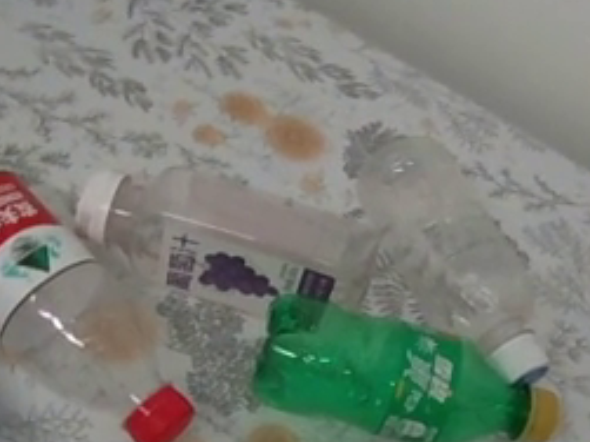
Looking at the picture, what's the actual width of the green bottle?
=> 5.7 centimeters
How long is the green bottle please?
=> 16.1 centimeters
